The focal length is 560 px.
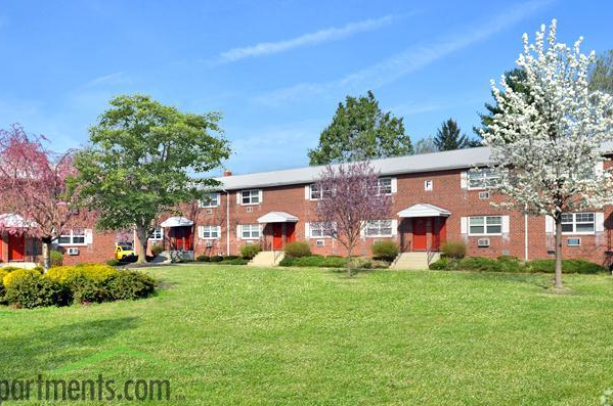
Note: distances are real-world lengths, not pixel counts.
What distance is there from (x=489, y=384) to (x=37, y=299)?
38.9 feet

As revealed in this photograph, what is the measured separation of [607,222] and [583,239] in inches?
53.8

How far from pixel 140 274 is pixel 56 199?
4.46 metres

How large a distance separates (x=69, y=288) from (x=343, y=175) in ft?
41.4

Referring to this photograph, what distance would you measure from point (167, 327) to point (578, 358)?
7.57 meters

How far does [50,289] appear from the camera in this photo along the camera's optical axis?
14.6 m

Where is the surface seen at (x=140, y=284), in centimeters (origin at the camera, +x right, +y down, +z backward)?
(-471, 233, -1585)

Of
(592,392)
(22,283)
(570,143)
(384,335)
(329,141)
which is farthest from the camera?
(329,141)

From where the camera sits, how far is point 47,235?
18342 millimetres

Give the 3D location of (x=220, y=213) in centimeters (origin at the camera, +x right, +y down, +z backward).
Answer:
(-659, 78, -4275)

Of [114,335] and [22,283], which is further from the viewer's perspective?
[22,283]

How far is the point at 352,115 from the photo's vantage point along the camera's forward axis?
6289 cm

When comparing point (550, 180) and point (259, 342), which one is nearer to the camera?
point (259, 342)

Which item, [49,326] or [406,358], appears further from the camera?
[49,326]

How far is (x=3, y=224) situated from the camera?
2055cm

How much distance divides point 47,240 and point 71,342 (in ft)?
31.2

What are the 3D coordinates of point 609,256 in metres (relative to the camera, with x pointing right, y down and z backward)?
(14.35, 2.52, -26.63)

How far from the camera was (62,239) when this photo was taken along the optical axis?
114 feet

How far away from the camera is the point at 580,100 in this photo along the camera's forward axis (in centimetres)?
1839

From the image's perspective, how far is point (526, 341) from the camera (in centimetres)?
1007

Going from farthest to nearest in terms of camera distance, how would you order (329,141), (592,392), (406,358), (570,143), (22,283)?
(329,141) > (570,143) > (22,283) > (406,358) > (592,392)

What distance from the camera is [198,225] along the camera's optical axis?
44081 mm

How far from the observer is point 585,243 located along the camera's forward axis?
1080 inches
